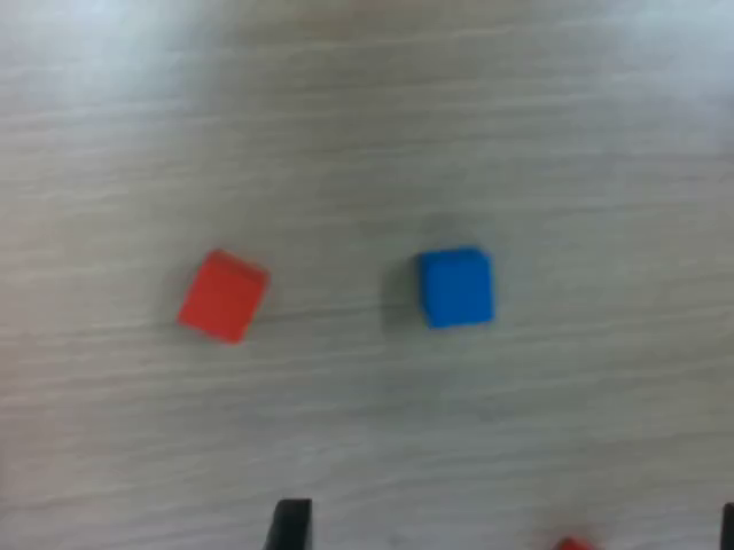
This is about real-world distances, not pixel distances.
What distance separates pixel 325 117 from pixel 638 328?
16.1 centimetres

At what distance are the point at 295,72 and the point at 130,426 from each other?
0.162m

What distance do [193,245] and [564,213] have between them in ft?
0.501

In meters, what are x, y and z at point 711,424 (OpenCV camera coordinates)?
(0.155, 0.066, 0.318)

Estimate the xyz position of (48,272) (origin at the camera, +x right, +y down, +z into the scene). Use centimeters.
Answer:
(-12.6, -0.2, 28.1)

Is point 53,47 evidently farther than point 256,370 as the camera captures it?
No

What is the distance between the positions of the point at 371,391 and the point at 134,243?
4.55 inches

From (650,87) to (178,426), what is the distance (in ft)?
0.784

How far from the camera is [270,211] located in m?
0.282

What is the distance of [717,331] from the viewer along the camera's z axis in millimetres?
308

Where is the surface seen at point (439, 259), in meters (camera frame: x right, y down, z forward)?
(0.029, -0.007, 0.274)

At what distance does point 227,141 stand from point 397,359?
11.4 centimetres

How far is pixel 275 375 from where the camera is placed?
29.8cm

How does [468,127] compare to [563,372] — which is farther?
[563,372]

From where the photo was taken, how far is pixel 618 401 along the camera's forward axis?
1.025ft

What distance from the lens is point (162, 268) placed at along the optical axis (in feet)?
0.932

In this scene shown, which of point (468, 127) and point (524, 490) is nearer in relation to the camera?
point (468, 127)

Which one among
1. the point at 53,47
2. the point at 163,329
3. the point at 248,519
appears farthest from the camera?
the point at 248,519

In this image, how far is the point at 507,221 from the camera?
0.290 metres

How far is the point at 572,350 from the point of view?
1.002ft

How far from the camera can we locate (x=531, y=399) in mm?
309

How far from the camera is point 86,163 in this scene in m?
0.273

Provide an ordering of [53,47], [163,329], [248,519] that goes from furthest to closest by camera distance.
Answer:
[248,519] > [163,329] > [53,47]
